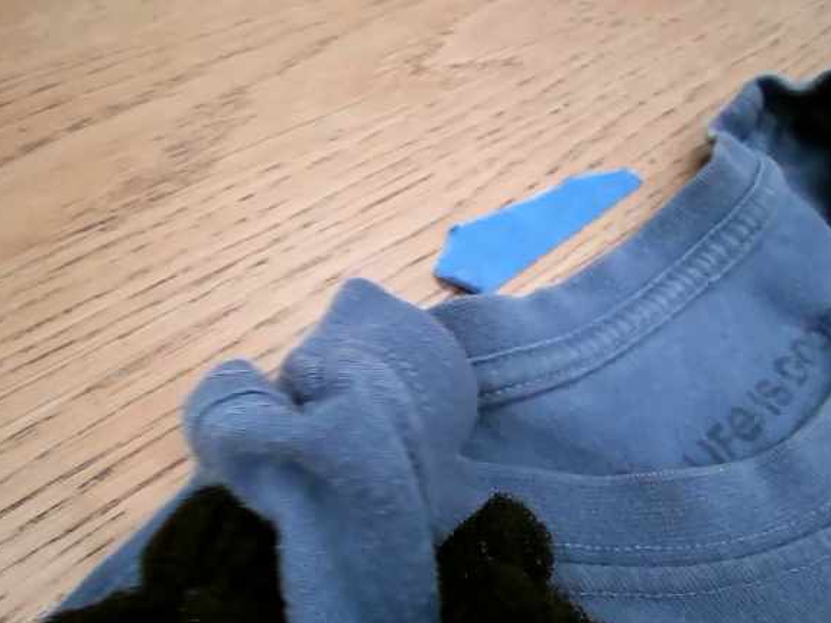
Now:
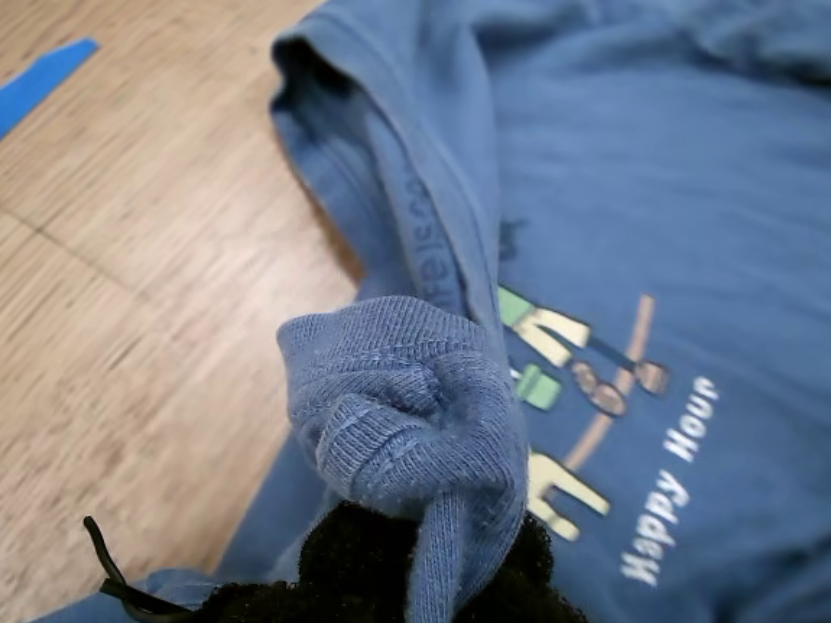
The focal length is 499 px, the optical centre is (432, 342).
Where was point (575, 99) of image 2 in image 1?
out of view
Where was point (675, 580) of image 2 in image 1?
out of view
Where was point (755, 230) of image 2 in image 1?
out of view
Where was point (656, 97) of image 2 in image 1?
out of view
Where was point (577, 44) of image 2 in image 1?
out of view
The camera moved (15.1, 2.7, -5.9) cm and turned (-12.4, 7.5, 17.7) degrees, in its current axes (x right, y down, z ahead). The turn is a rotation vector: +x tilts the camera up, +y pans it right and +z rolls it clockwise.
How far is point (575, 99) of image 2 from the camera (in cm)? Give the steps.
Match in image 1: out of view, so can't triangulate
Depth by eye ~ 21.9 cm
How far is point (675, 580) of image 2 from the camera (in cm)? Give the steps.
Match in image 1: out of view, so can't triangulate
Depth by eye ~ 15.7 cm
